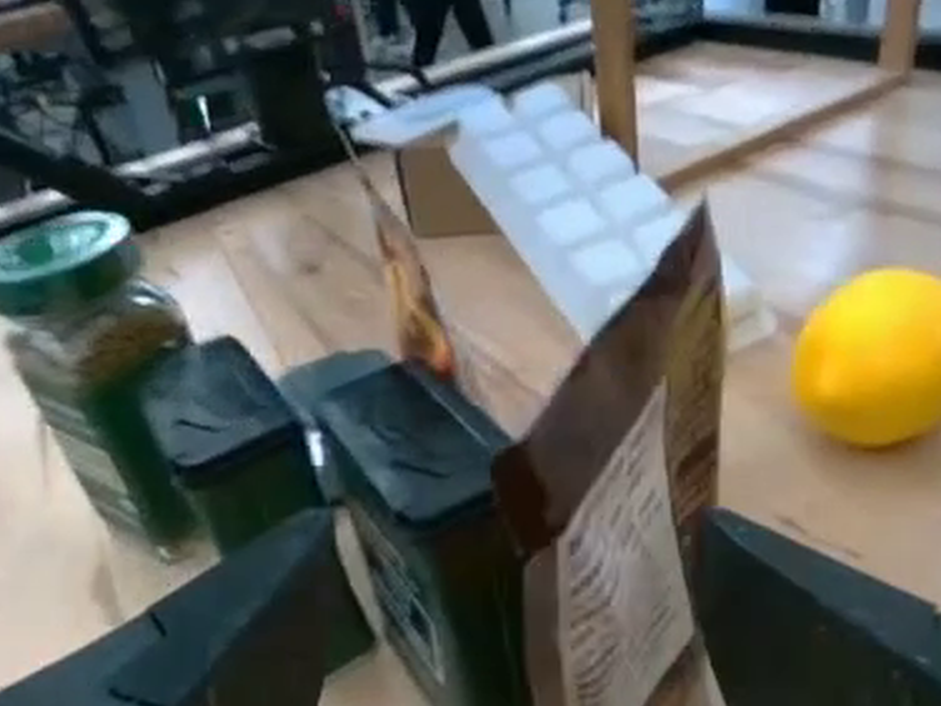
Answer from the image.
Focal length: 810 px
Query: Suppose a gust pushed the packet at (x=609, y=474) rightward in the camera's view. Would that bring it nearer to the jar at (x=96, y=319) side to side?
Result: No.
Query: After mirroring the image top-to-bottom, is the jar on the right or left side?
Result: Left.
Query: If you crop this photo a little at a time from the bottom edge, which of the jar or the packet at (x=609, y=474) gets cut off first?
Result: The packet.
Query: Suppose the gripper picks items starting from the bottom of the frame and working up. Which of the jar or the packet at (x=609, y=474) does it pick second?
Result: The jar.
